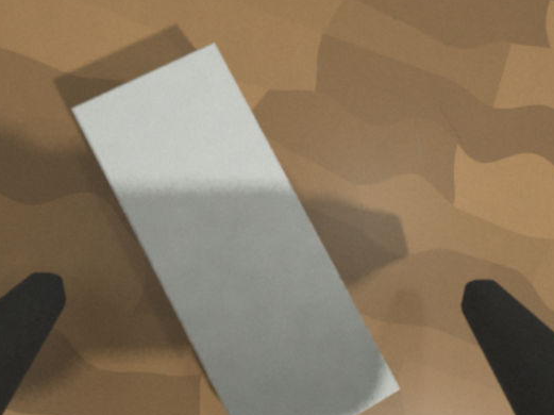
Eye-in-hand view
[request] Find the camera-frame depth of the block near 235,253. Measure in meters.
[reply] 0.116 m
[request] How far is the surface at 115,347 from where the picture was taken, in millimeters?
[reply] 133 mm
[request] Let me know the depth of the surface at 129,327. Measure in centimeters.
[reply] 13.4 cm
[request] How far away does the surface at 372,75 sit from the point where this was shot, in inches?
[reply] 5.8 in
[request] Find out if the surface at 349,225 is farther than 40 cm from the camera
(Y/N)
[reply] N
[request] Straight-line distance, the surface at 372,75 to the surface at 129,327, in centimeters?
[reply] 9.6 cm
